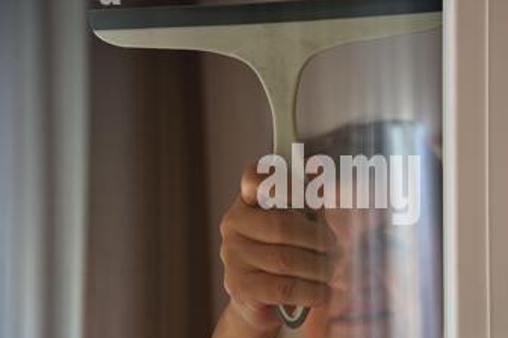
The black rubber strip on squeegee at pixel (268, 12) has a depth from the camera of 0.785 m.
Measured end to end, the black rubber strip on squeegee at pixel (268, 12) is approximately 0.229 m.
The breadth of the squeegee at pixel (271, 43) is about 0.221 m.
